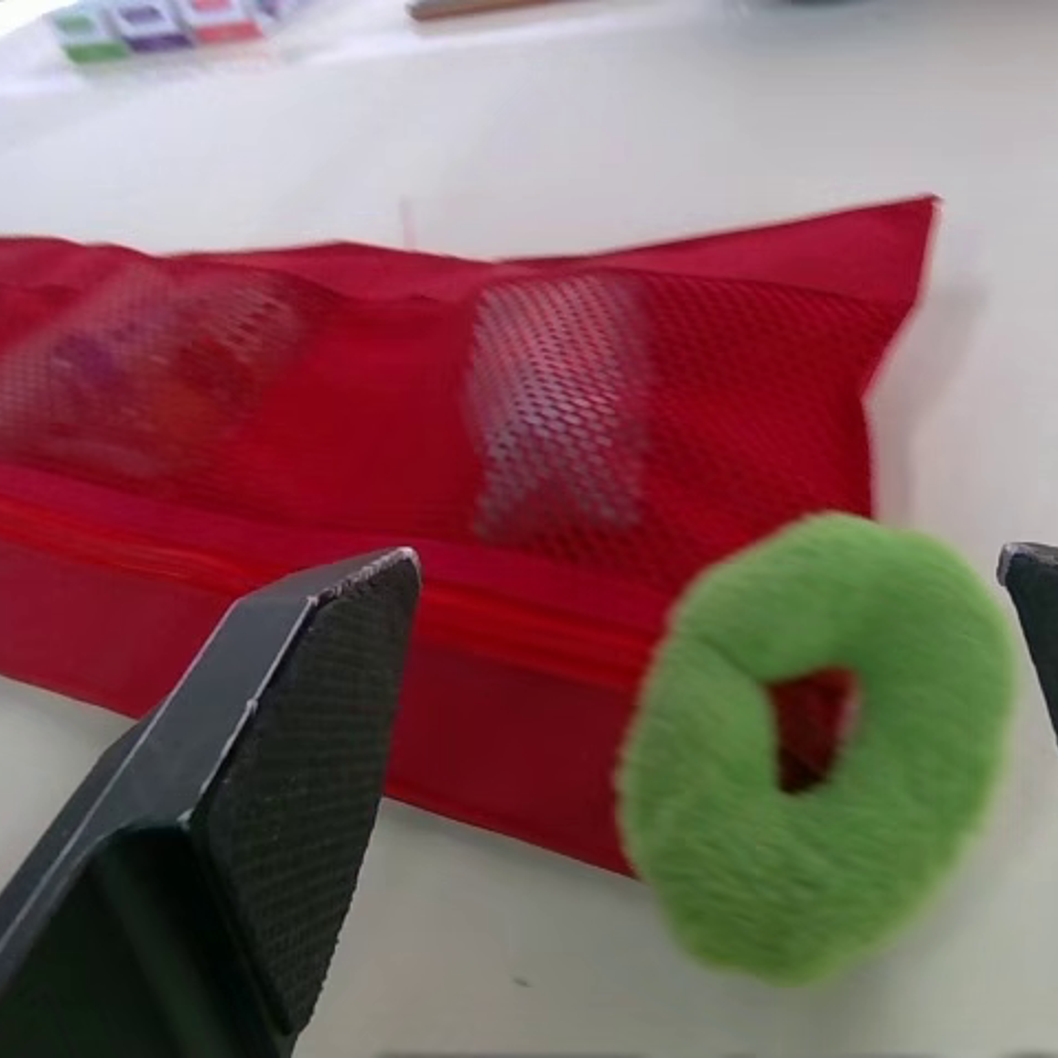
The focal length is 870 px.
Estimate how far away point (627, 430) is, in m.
0.195
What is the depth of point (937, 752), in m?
0.122
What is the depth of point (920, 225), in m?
0.237
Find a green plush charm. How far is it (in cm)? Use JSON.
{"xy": [779, 887], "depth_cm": 11.3}
